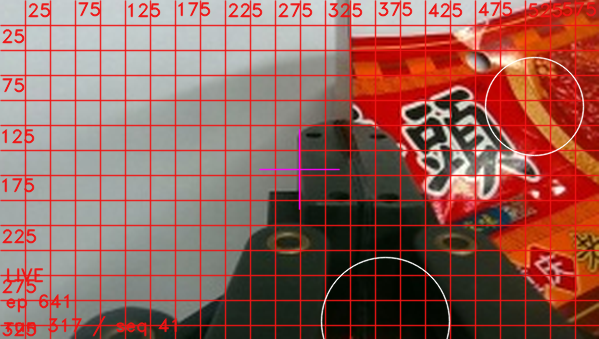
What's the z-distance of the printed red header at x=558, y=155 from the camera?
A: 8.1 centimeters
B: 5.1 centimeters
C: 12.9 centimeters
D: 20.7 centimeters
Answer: C
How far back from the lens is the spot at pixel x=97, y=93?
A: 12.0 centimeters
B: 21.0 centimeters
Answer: A
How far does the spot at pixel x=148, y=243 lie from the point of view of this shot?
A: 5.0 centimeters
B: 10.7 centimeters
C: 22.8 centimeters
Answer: B
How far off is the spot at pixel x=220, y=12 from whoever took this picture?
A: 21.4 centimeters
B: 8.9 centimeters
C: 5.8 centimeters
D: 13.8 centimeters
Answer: D
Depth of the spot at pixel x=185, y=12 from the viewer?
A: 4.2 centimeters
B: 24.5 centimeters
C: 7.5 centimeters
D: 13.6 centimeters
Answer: D
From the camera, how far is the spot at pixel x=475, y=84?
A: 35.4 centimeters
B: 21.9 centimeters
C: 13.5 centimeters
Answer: C
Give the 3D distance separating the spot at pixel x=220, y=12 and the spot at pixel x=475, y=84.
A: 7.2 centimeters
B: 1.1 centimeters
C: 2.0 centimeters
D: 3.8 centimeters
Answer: A
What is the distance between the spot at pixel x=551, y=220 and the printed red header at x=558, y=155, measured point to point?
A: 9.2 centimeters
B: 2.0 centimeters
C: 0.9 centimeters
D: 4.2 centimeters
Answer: B
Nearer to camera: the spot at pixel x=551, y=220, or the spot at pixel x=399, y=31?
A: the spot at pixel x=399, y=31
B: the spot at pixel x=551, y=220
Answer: B
